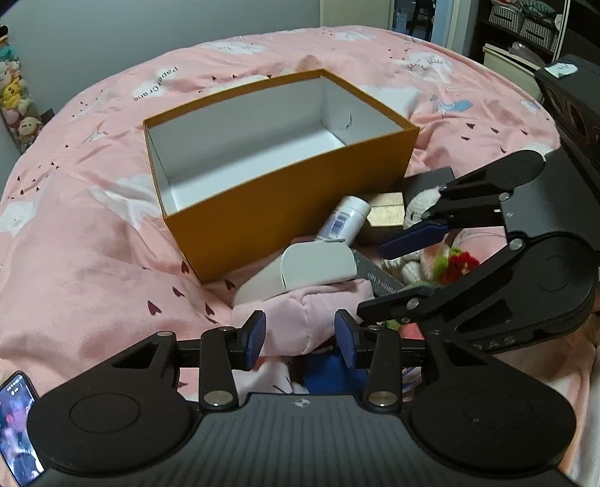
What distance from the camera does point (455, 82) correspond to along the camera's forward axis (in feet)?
1.861

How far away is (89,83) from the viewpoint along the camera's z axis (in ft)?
4.336

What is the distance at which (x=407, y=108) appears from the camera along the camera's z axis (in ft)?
1.390

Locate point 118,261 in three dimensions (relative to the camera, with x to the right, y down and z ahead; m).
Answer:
(-0.171, 0.011, 0.223)

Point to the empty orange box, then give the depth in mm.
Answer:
(300, 209), 296 mm

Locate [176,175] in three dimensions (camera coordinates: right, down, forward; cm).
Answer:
(-20.4, -12.1, 41.4)

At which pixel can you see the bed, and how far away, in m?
(93, 224), 0.234 m

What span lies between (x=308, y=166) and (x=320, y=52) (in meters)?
0.445

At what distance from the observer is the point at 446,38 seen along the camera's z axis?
2.269 meters

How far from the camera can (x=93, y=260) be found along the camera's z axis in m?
0.197

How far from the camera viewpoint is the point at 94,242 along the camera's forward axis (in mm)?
215

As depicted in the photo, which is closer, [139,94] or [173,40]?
[139,94]

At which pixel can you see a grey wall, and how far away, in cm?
(149, 33), 131.3 cm

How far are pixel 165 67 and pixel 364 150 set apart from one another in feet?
2.629

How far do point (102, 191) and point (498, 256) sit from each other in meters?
0.437

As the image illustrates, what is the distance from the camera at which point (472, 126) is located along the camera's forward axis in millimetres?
340

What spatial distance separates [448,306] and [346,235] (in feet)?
0.548

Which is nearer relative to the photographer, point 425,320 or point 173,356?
point 173,356

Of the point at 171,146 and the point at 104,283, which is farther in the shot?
the point at 171,146

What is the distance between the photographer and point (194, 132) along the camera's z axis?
37.7 centimetres

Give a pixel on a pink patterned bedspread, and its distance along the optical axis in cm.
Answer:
[112, 232], 24.6 cm
